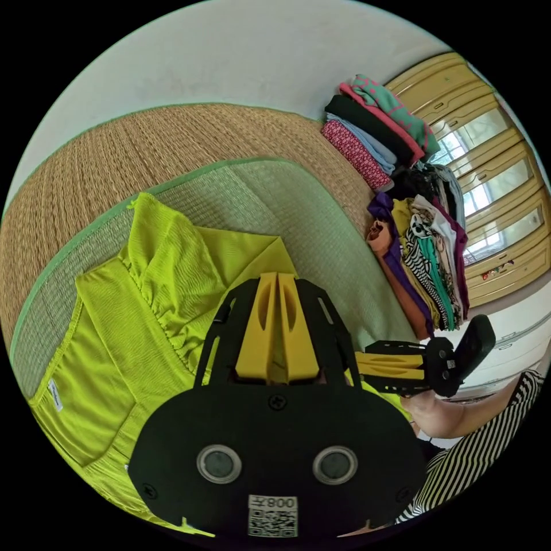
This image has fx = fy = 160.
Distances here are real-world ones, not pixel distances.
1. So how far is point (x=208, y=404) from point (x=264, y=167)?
369mm
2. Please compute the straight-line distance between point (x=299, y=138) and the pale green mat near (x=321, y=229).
427mm
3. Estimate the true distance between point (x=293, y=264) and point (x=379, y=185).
724mm
